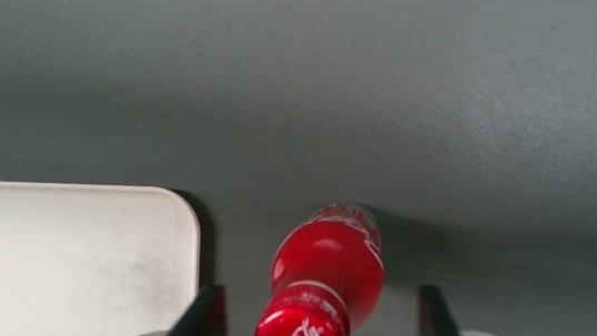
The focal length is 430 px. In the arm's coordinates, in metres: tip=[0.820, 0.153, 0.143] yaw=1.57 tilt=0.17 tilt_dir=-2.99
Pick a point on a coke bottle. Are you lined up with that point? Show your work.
Coke bottle: at (321, 304)
Going straight down, the gripper lands at: (316, 301)
Offset right in the image ≈ 0.004 m
Offset up in the image ≈ 0.005 m
Image right, in the arm's axes = (cos(yaw), sin(yaw)) = (cos(1.57), sin(1.57)) = (0.001, 1.000)
Image up, in the arm's axes = (-sin(yaw), cos(yaw)) = (-1.000, 0.001)
Move = offset right × image right + offset up × image up = 0.004 × (0.001, 1.000) + 0.005 × (-1.000, 0.001) = (-0.005, 0.004) m
New position = tip + move = (0.820, 0.153) + (-0.005, 0.004) = (0.815, 0.157) m
Distance to move = √((-0.005)² + 0.004²) = 0.006 m
Lined up (within 0.02 m)? 0.006 < 0.02, so yes
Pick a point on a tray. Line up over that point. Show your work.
Tray: at (84, 276)
Going straight down, the gripper lands at: (316, 301)
Offset right in the image ≈ -0.182 m
Offset up in the image ≈ -0.025 m (as if seen from straight overhead; perspective puts the point's pixel above the landing spot)
Image right, in the arm's axes = (cos(yaw), sin(yaw)) = (cos(1.57), sin(1.57)) = (0.001, 1.000)
Image up, in the arm's axes = (-sin(yaw), cos(yaw)) = (-1.000, 0.001)
Move = offset right × image right + offset up × image up = -0.182 × (0.001, 1.000) + (-0.025) × (-1.000, 0.001) = (0.025, -0.182) m
New position = tip + move = (0.820, 0.153) + (0.025, -0.182) = (0.845, -0.029) m
Distance to move = √(0.025² + (-0.182)²) = 0.184 m
Lined up before moving (within 0.02 m)? 0.184 ≥ 0.02, so no
